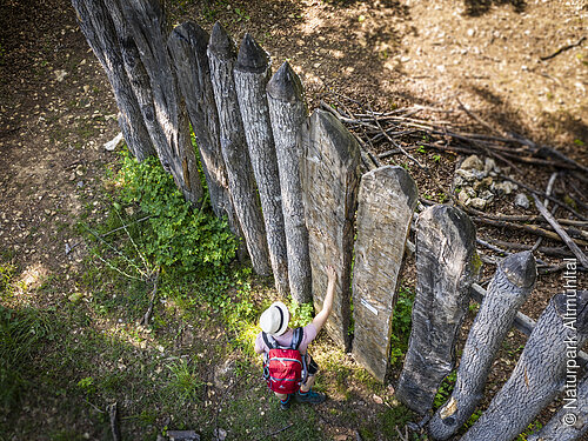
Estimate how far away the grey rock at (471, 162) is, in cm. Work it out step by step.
Edge pixels: (460, 164), (484, 165)
Physical size ≈ 28.4 cm
Apparent size = √((484 − 460)² + (165 − 164)²) = 24 px
Focal length ≈ 430 px
Depth = focal length × physical size / apparent size = 430 × 28.4 / 24 = 508.8 cm
